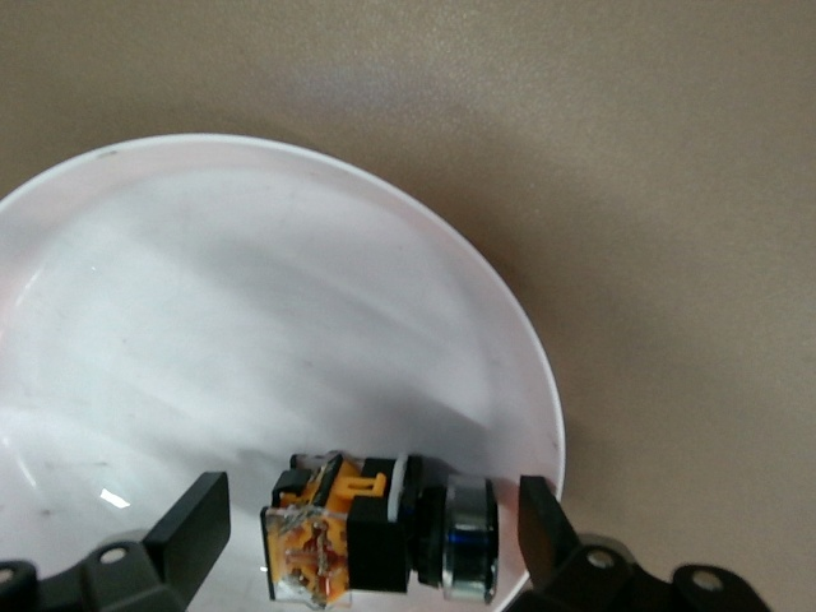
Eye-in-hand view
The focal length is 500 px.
Work out how far the gripper fingertips are from the orange switch seen at (x=370, y=536). A rough figure will do. 35 mm
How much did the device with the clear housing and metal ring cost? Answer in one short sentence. I can't tell its price from the photo.
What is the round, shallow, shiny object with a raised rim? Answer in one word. Plate
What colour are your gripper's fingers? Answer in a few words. They are black.
